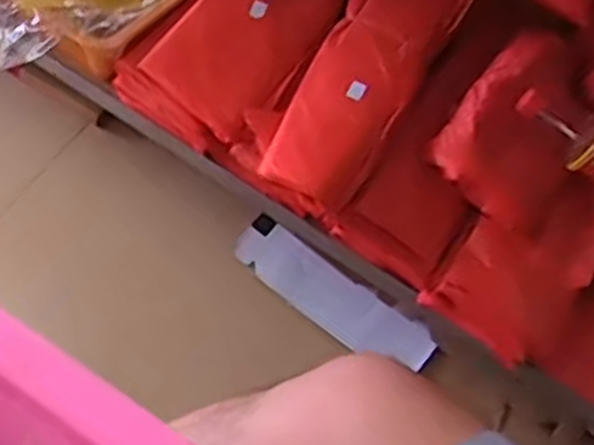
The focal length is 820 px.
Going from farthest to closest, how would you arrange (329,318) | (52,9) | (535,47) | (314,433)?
(329,318) > (535,47) > (52,9) > (314,433)

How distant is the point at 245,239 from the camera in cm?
120.3

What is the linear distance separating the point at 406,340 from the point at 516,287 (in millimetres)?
255

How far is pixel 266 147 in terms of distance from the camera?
926 mm

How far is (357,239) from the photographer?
0.95 m

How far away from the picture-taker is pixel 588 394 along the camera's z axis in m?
0.97

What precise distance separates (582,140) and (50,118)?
0.85 meters

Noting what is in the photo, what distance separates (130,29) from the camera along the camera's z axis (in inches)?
36.14

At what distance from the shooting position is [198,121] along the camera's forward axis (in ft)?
3.06

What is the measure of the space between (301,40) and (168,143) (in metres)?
0.21

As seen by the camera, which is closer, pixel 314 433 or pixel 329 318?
pixel 314 433

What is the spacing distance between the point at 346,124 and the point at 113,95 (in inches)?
12.25

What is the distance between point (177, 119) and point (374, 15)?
27.0cm

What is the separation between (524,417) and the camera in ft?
3.73

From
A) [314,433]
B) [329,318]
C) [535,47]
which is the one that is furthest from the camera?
[329,318]

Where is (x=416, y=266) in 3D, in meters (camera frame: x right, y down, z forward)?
(0.131, 0.049, 0.948)

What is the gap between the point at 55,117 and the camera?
4.497 feet

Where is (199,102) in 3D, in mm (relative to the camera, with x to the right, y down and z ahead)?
(-111, -136, 918)

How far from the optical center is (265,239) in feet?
3.87

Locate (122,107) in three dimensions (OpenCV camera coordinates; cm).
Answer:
(-22.9, -15.1, 104.9)

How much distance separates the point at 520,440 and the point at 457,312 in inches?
11.70

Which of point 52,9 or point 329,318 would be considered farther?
point 329,318
